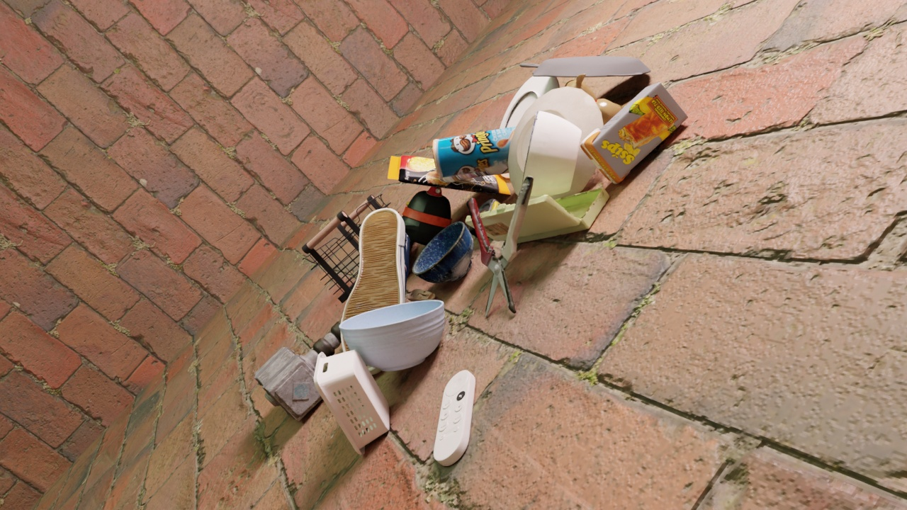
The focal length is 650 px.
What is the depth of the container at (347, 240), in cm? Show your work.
Endpoints: (313, 267), (385, 201)
Real size ≈ 19.9 cm
Size in pixels = √((385 − 313)² + (267 − 201)²) = 98 px
Distance from the camera = focal length × real size ÷ size in pixels = 650 × 19.9 ÷ 98 = 132.0 cm
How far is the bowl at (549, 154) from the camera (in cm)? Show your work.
Endpoints: (558, 115), (539, 196)
Real size ≈ 11.4 cm
Size in pixels = √((558 − 539)² + (196 − 115)²) = 83 px
Distance from the camera = focal length × real size ÷ size in pixels = 650 × 11.4 ÷ 83 = 89.3 cm
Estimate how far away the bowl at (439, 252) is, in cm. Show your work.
Endpoints: (453, 222), (453, 281)
Real size ≈ 9.5 cm
Size in pixels = 281 − 222 = 59 px
Distance from the camera = focal length × real size ÷ size in pixels = 650 × 9.5 ÷ 59 = 104.7 cm
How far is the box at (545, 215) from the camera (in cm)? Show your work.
Endpoints: (482, 221), (609, 197)
Real size ≈ 18.2 cm
Size in pixels = √((609 − 482)² + (221 − 197)²) = 129 px
Distance from the camera = focal length × real size ÷ size in pixels = 650 × 18.2 ÷ 129 = 91.7 cm
